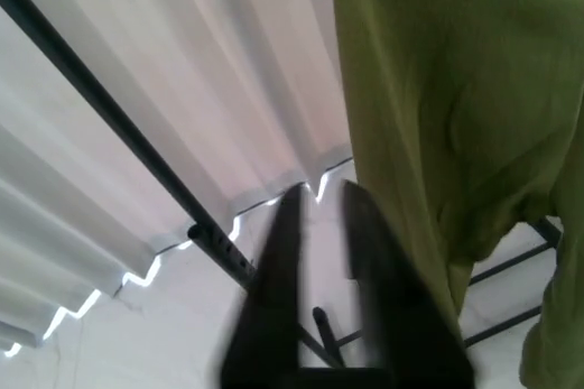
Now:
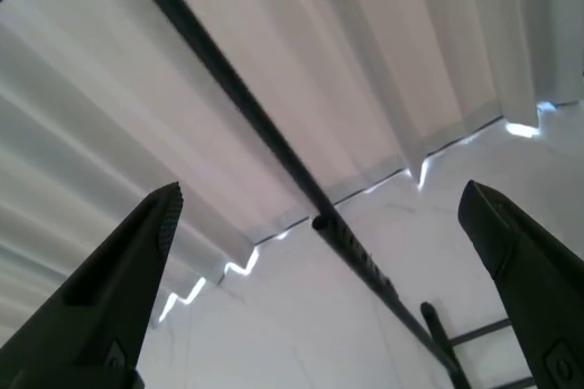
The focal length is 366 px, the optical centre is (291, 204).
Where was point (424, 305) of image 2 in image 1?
[315, 310]
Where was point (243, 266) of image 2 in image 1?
[143, 276]
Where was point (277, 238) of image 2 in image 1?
[179, 247]
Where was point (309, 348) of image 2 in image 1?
[207, 357]
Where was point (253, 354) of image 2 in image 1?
[149, 368]
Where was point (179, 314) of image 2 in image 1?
[68, 329]
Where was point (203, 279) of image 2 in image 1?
[97, 291]
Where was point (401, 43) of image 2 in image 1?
[300, 65]
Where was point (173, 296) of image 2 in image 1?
[62, 310]
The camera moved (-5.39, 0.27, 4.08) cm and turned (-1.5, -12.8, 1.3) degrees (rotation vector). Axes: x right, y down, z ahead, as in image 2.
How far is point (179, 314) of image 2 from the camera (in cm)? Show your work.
In image 1: (68, 329)
Lens distortion: small
Without the rotation = (68, 329) rotated by (1.5, 12.8, -1.3) degrees = (172, 310)
Shift in x = 172 - 179 = -7 px, too small to triangulate
Depth by eye ≈ 163.6 cm
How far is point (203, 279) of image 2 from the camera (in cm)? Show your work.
In image 1: (97, 291)
Lens distortion: small
Without the rotation = (97, 291) rotated by (1.5, 12.8, -1.3) degrees = (194, 277)
Shift in x = 194 - 203 = -9 px, too small to triangulate
Depth by eye ≈ 164.6 cm
